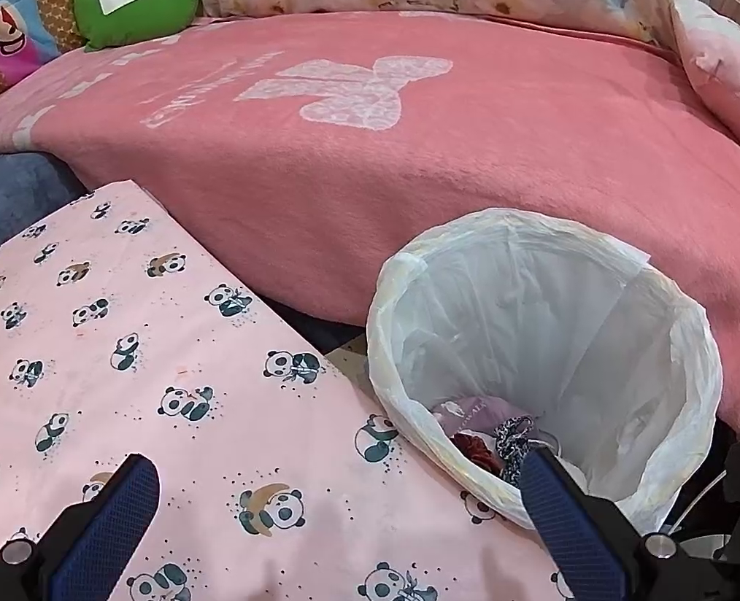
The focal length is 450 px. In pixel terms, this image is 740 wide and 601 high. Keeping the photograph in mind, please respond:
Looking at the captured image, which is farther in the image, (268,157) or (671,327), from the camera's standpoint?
(268,157)

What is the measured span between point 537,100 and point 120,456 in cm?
53.6

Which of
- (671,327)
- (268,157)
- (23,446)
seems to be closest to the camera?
(23,446)

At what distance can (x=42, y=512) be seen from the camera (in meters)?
0.191

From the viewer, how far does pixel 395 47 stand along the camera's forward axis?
61.9 cm

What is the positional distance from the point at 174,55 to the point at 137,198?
46.1 cm

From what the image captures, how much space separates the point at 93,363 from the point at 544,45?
794mm

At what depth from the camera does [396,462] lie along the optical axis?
0.728 ft

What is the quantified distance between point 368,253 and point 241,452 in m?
0.264

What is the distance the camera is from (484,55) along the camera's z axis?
1.935 feet

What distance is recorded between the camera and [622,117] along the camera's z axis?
45.0 cm

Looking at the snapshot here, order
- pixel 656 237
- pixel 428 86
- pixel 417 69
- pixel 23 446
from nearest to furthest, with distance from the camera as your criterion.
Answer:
pixel 23 446 → pixel 656 237 → pixel 428 86 → pixel 417 69

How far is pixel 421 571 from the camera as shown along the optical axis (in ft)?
0.597

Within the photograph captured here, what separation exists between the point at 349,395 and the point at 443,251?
0.136m

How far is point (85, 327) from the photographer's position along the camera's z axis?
11.57 inches

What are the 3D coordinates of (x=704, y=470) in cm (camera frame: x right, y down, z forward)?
(38.1, 18.1, 37.5)

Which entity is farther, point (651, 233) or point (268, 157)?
point (268, 157)

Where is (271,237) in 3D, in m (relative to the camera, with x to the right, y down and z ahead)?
(-0.109, -0.071, 0.488)

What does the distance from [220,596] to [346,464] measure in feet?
0.312

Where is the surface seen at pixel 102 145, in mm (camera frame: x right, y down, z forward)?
(-361, -219, 511)

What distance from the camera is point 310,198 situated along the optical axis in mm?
434

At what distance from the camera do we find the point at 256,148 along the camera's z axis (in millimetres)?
422
